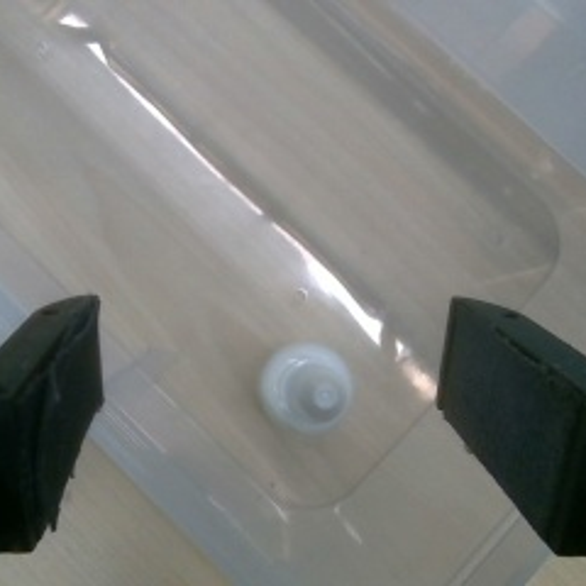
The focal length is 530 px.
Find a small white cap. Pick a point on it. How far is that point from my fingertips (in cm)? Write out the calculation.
Where the fingertips would meet: at (263, 323), depth ≈ 11.2 cm
Small white cap: at (306, 391), depth ≈ 22.9 cm
Ahead = object depth − fingertip depth = 22.9 − 11.2 = 11.7 cm
Right of the fingertips ≈ 2.8 cm
Down from the fingertips ≈ 3.6 cm
Total distance = √(ahead² + right² + down²) = √(11.7² + 2.8² + 3.6²) = 12.6 cm
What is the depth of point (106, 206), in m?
0.24
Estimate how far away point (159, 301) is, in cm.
23.3
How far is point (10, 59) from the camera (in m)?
0.25
